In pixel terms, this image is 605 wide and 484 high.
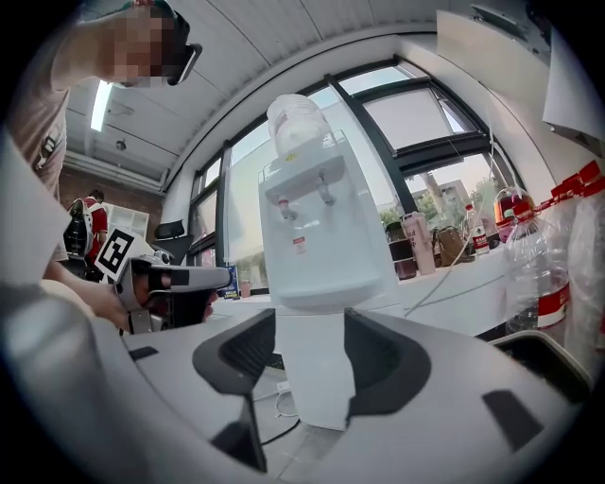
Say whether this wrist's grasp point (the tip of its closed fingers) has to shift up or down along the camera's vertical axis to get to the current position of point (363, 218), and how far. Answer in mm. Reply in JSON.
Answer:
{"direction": "up", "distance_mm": 96}

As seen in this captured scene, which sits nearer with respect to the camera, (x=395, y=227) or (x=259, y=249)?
(x=395, y=227)

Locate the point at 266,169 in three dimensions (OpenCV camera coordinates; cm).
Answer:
(-12.7, -22.0, 41.7)

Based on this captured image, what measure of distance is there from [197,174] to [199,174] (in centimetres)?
5.2

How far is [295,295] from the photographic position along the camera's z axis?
0.940ft

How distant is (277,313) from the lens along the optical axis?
0.335 metres

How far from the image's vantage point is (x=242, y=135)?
1.678 m

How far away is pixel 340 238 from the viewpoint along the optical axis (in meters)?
0.318

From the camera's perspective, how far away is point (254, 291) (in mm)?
1106

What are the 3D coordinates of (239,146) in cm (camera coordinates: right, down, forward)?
(-93.3, -129.6, 169.6)

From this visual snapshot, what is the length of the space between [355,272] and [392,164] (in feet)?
2.699

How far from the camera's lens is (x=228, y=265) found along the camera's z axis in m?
1.391

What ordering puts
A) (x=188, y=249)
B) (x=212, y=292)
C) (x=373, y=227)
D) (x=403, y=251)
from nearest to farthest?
1. (x=212, y=292)
2. (x=373, y=227)
3. (x=403, y=251)
4. (x=188, y=249)

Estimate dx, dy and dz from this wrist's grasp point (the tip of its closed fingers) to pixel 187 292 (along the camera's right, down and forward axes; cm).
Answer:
(-15.2, 1.8, 4.7)

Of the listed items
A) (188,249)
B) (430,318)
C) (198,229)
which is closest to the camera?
(430,318)

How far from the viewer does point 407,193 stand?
2.279 feet

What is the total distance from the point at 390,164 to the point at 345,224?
2.463ft

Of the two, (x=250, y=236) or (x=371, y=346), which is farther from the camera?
(x=250, y=236)

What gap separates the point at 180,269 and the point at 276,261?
9.65 inches

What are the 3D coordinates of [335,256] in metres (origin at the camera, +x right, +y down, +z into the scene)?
(0.065, 0.039, 0.318)

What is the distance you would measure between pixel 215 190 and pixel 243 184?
692mm

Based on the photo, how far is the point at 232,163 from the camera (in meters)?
1.710

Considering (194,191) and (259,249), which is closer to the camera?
(259,249)

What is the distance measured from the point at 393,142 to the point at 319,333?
122.1 centimetres

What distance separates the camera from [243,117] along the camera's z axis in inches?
58.77

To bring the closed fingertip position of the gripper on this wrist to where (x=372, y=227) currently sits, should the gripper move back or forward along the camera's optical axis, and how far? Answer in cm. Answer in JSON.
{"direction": "forward", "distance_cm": 16.0}

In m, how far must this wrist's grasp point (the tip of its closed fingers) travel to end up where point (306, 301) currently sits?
0.189
